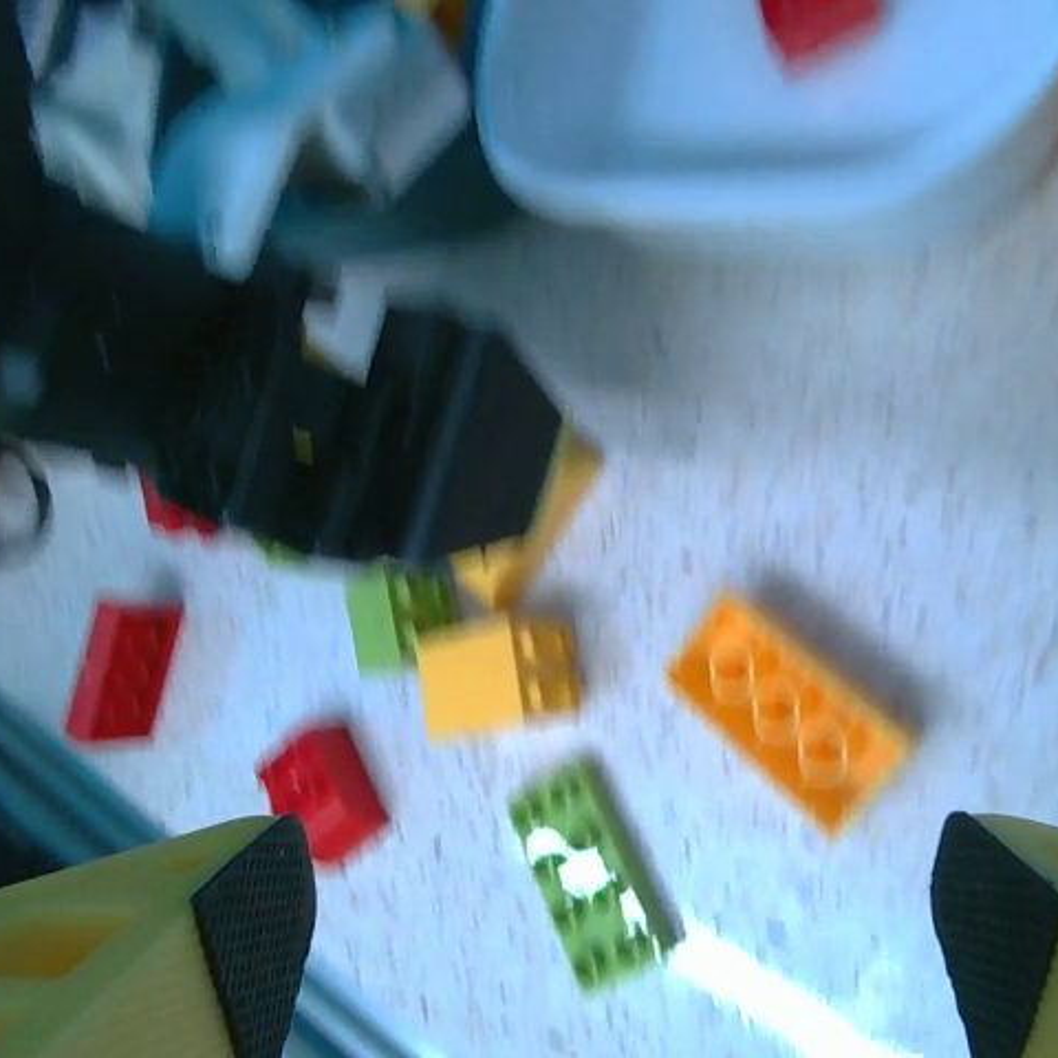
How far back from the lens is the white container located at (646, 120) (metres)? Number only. 0.295
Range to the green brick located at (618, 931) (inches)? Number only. 10.1
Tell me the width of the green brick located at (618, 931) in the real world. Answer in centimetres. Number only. 3.2
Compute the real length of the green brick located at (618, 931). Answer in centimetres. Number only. 6.3
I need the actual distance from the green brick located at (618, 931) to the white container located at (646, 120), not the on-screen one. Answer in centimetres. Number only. 26.4
